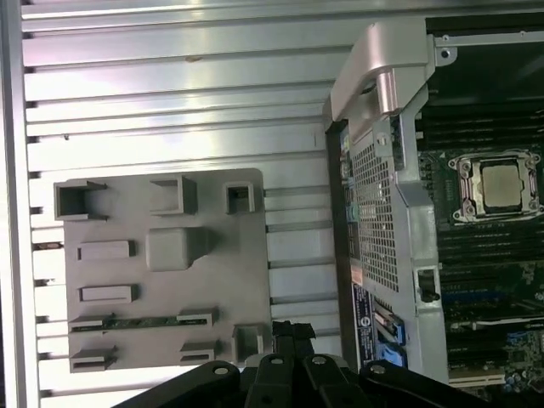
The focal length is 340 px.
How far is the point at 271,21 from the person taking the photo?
38.1cm

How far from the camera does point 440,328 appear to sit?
203mm

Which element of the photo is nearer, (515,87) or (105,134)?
(515,87)

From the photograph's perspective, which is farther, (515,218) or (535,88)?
(515,218)

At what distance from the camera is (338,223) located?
357mm

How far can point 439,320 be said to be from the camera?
8.01 inches

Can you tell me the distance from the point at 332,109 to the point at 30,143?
335 millimetres

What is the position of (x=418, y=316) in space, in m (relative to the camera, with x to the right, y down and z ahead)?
(0.090, 0.066, 0.204)

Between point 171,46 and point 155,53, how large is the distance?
1.9 centimetres

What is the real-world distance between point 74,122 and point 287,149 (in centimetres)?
24.1

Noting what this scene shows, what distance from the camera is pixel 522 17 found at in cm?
21.2

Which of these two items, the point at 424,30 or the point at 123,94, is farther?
the point at 123,94

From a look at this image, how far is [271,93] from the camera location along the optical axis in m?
0.379

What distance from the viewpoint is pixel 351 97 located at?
0.261 meters

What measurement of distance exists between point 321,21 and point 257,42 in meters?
0.077

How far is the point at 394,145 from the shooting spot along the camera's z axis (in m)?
0.225

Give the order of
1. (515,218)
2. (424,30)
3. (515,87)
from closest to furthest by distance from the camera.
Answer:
(424,30) → (515,87) → (515,218)

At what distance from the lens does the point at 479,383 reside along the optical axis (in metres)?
0.337

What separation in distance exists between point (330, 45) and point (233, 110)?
13.3cm

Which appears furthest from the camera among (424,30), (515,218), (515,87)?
(515,218)

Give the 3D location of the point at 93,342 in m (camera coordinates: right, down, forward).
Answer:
(-0.189, 0.143, 0.357)

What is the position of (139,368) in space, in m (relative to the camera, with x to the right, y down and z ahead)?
(-0.142, 0.173, 0.362)

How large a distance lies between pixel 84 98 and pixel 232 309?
28.8cm
